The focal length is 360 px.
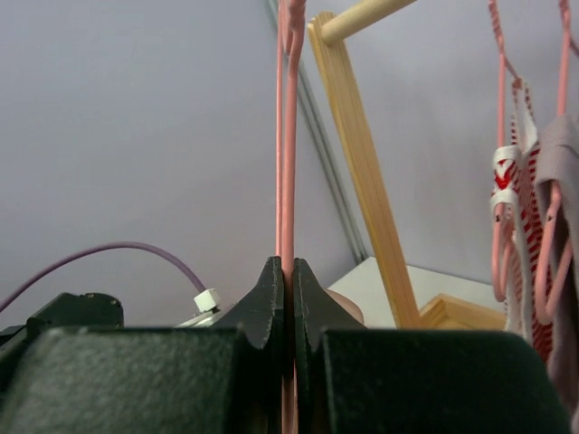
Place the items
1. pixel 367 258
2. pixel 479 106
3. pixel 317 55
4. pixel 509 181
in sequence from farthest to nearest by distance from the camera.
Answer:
pixel 367 258 > pixel 479 106 > pixel 317 55 > pixel 509 181

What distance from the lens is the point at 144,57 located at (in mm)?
707

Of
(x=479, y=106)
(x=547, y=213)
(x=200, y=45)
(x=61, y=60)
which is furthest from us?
(x=200, y=45)

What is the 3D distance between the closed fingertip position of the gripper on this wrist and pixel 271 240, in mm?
760

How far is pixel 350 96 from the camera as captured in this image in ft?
1.643

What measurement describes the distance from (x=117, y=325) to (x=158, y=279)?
1.639 ft

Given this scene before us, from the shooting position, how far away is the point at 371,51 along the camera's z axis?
702 mm

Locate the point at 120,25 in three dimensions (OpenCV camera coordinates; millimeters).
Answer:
(-335, -379, 680)

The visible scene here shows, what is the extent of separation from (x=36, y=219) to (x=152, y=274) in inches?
9.27

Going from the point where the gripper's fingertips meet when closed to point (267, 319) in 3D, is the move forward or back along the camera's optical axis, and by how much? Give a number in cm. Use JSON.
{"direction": "back", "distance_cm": 6.5}

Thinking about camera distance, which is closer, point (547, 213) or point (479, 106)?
point (547, 213)

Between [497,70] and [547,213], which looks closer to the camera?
[547,213]

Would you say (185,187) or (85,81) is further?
(185,187)

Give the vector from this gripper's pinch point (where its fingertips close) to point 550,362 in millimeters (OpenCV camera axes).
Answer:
(196, 88, 116)

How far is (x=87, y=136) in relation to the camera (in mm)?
668

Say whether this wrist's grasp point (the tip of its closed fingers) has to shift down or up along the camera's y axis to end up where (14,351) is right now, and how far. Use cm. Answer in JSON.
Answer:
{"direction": "down", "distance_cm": 10.0}

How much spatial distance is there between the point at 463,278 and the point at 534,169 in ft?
2.030

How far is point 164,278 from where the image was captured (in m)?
0.771

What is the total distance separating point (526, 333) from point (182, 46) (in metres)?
0.778

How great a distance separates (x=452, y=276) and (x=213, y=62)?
0.730 m

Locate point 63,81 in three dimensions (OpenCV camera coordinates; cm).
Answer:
(-42.0, -25.5, 64.1)

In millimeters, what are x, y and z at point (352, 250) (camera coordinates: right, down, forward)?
(177, 90, 1063)

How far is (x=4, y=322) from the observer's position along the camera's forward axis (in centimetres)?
63.1

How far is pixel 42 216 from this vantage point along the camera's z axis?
642 millimetres

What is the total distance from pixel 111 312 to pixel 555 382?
35.6 centimetres

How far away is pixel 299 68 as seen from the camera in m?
0.886

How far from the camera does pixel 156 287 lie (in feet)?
2.502
